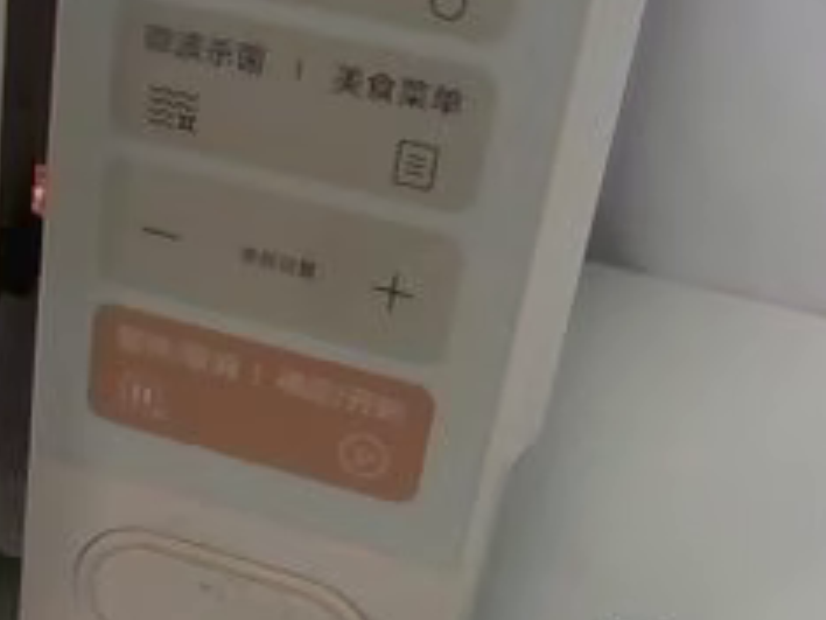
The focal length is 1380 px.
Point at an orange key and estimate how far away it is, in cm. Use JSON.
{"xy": [260, 408], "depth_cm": 22.8}
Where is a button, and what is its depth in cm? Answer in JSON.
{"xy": [222, 618], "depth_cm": 24.8}
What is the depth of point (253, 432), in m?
0.230
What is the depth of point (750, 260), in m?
0.500
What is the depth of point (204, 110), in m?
0.211
